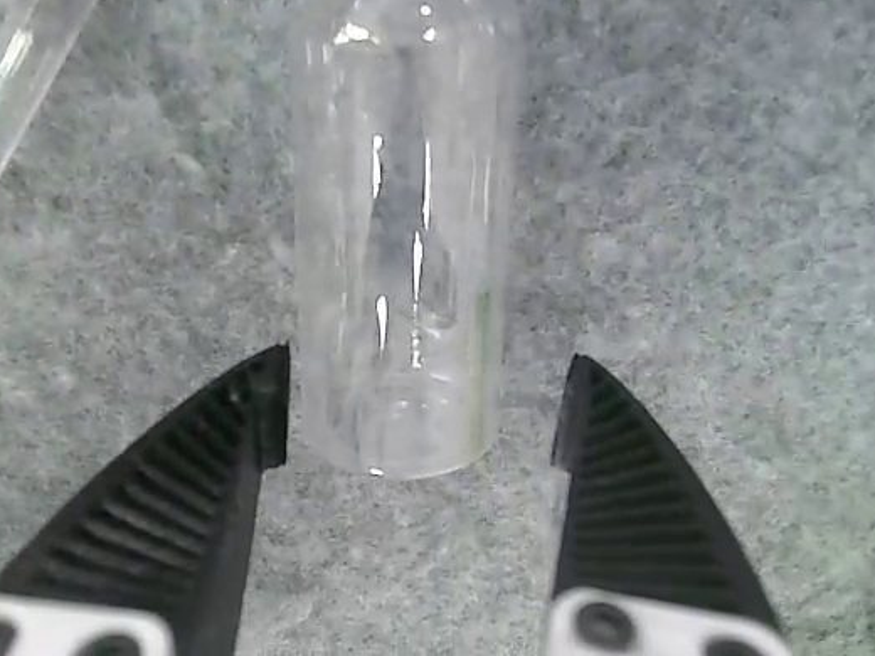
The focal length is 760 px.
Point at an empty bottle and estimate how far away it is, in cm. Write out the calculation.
Location: (406, 217)
Edges: (295, 164), (514, 164)
Size in pixels = 514 - 295 = 219 px
True size ≈ 4.8 cm
Depth = focal length * true size / size in pixels = 760 * 4.8 / 219 = 16.7 cm
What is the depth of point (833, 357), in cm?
18.7
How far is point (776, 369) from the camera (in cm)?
18.8
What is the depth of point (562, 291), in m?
0.179
